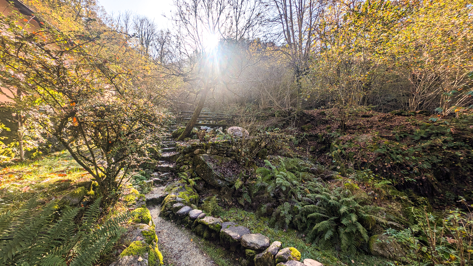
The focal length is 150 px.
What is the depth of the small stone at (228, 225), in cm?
337.5
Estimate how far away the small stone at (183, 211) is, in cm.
371.5
